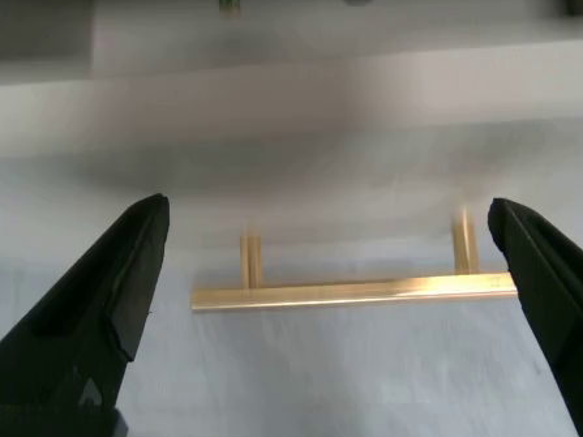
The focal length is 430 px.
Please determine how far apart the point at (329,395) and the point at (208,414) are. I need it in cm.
about 18.3 centimeters
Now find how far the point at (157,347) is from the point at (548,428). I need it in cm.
about 59.6 centimeters
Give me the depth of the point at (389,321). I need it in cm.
about 63.5 centimeters
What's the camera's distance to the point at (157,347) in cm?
about 66.3 centimeters
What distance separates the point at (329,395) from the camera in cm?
about 62.9 centimeters
